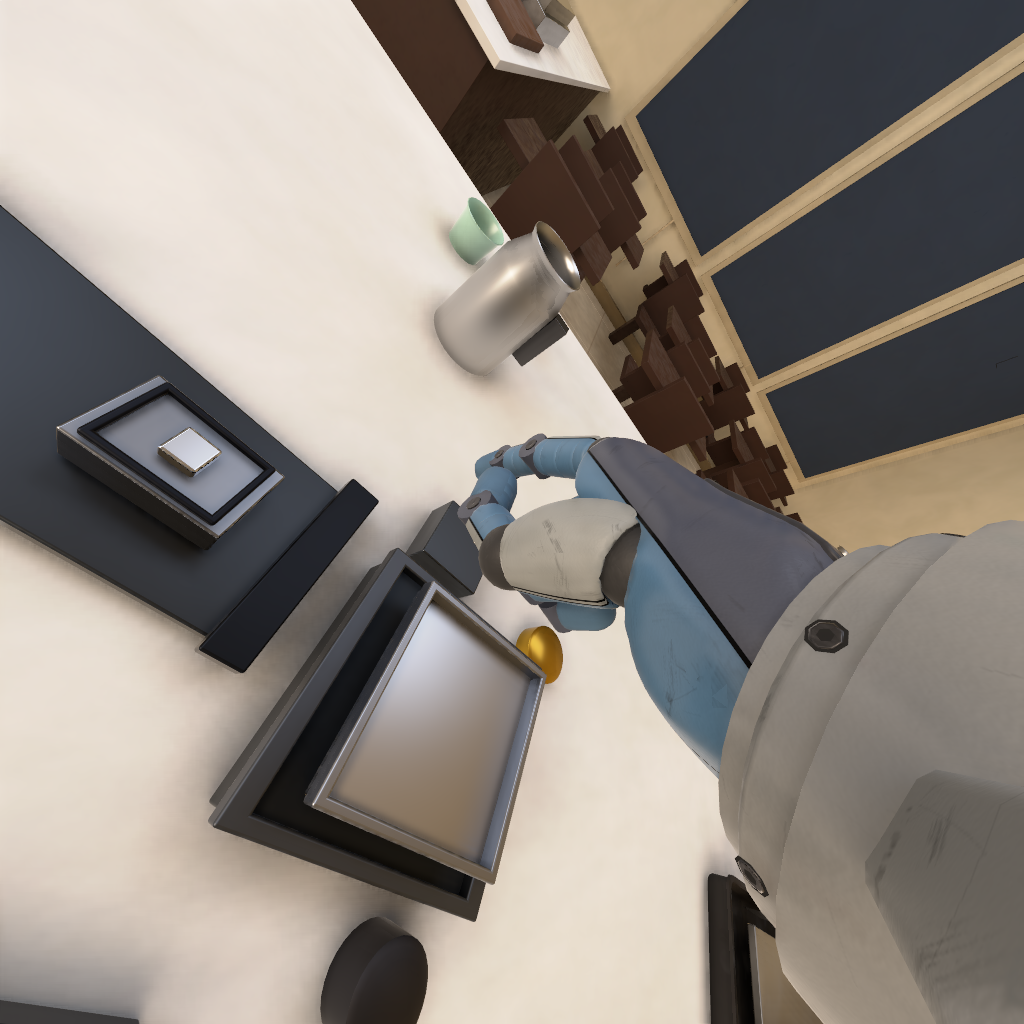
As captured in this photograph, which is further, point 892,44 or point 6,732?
point 892,44

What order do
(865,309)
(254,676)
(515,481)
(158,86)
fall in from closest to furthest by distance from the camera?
(515,481) → (254,676) → (158,86) → (865,309)

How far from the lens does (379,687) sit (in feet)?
0.796

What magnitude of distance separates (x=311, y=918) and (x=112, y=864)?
122 millimetres

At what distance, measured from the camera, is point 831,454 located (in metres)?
4.441

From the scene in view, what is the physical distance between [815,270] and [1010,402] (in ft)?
7.458

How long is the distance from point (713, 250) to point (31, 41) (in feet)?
14.396

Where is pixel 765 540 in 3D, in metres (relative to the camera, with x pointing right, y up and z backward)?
(0.040, -0.005, -0.062)

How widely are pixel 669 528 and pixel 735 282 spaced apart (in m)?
4.623

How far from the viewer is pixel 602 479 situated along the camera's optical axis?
3.96 inches

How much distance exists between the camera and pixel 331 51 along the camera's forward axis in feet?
1.761

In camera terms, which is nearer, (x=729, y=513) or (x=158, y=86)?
(x=729, y=513)

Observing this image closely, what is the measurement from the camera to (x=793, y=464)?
4.667 meters

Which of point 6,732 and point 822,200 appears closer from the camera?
point 6,732

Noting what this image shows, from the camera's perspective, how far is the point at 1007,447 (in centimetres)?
368.4

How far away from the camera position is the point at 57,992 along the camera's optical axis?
0.179m

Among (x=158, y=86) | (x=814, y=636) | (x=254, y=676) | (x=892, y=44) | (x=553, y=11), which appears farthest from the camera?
(x=892, y=44)

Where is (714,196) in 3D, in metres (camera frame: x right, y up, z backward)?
(1.697, 2.645, -3.268)

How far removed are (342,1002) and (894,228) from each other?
4.930m

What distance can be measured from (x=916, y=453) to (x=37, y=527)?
6119mm

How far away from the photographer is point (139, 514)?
239 mm

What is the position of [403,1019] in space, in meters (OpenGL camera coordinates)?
(-0.067, -0.312, -0.240)

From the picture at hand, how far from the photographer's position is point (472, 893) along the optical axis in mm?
280
